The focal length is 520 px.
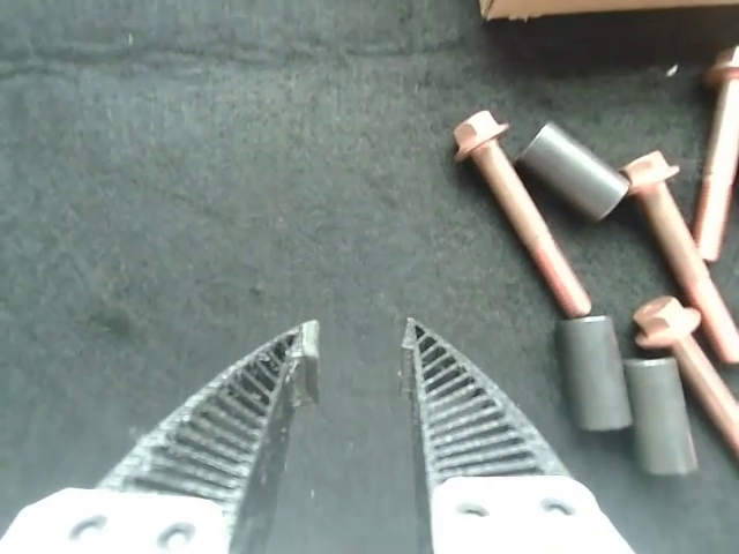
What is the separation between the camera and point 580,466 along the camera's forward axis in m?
0.169

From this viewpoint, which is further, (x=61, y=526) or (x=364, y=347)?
(x=364, y=347)

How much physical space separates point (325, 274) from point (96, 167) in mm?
82

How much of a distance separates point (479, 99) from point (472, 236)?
0.049m

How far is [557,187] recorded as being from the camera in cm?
17.5

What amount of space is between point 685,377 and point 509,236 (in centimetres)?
7.4

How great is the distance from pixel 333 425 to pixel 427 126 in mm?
105

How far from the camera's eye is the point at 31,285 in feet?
0.542

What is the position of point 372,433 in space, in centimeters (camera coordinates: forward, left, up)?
(16.4, -0.4, -5.1)

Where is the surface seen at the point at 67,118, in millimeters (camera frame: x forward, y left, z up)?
(174, 96, 51)

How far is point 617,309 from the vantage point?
0.582 feet

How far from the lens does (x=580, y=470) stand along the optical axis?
0.554 ft

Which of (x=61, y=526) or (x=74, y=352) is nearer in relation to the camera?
(x=61, y=526)

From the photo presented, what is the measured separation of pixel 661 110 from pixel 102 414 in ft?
0.698

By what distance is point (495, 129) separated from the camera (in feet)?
0.557

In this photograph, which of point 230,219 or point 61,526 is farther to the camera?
point 230,219

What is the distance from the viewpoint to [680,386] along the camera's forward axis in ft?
0.558

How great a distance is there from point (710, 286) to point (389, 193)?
4.31 inches

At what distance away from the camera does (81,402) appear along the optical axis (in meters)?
0.161

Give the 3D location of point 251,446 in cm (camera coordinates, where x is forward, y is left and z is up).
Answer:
(9.2, 1.9, -3.0)

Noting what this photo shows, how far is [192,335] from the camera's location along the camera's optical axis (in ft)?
0.545
